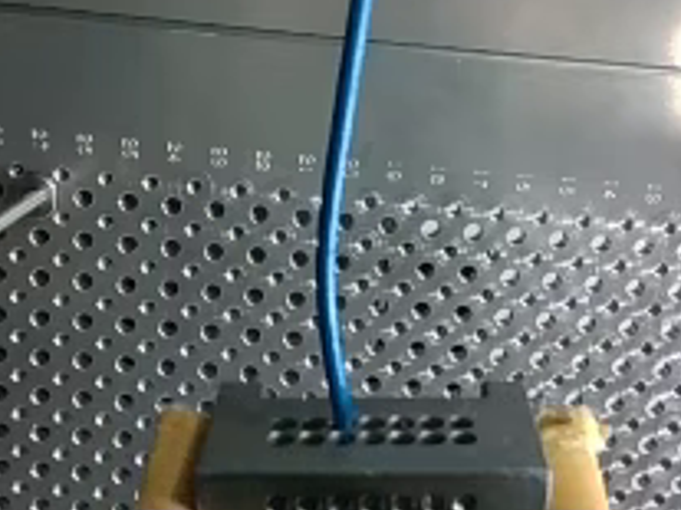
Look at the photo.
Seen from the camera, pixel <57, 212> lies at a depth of 44.7 centimetres.
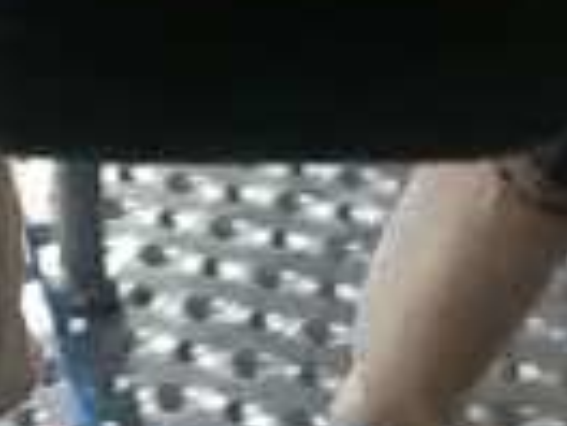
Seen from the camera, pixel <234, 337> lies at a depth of 29.3 centimetres.
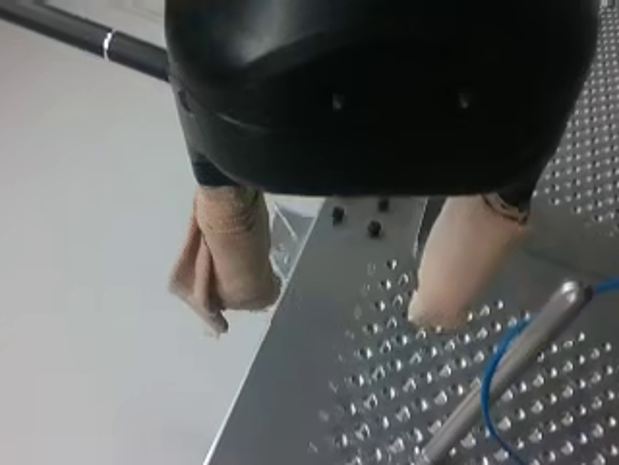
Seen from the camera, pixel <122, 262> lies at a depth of 38.2 centimetres.
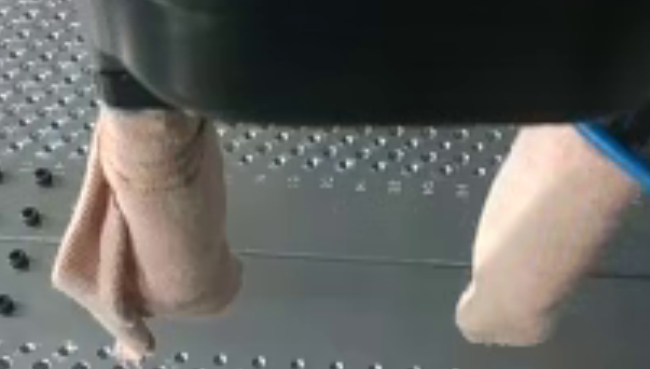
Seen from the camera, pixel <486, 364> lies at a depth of 49.7 centimetres.
